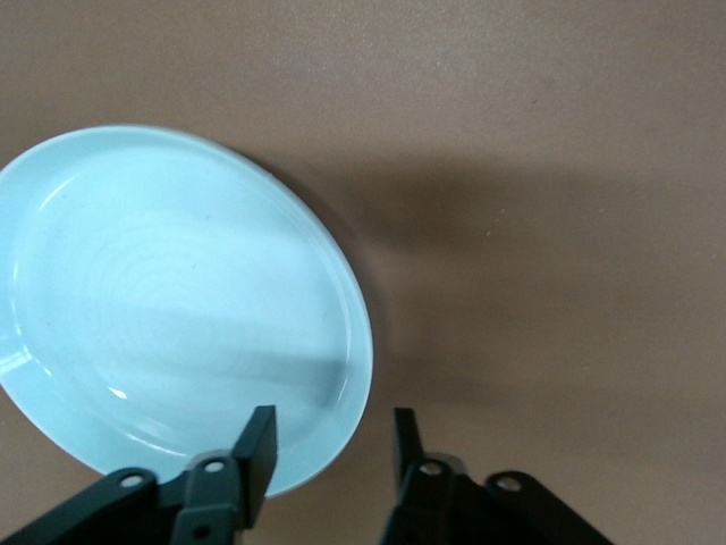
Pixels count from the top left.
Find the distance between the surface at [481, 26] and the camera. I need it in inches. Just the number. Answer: 6
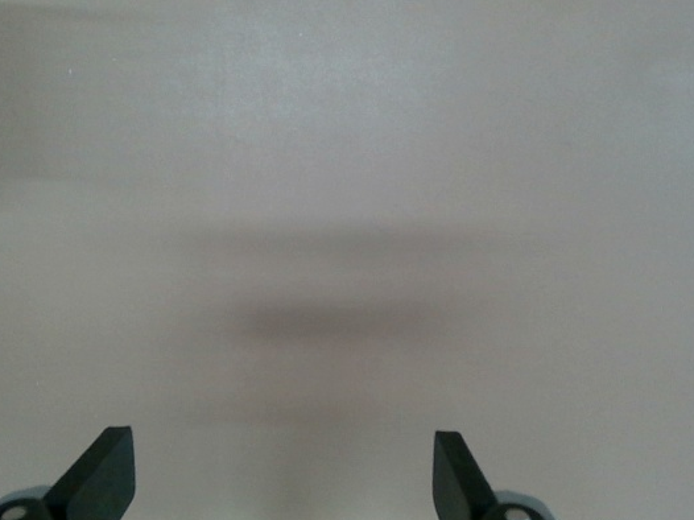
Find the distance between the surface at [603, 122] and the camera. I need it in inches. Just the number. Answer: 22
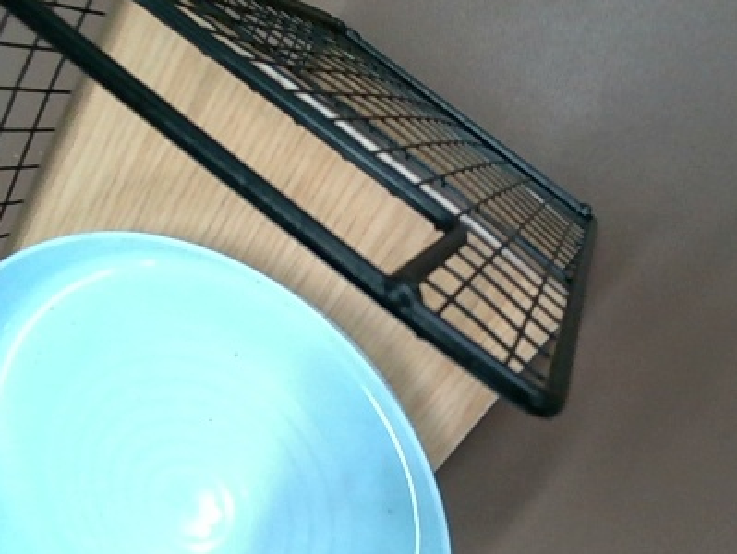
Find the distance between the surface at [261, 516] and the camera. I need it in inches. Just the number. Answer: 9
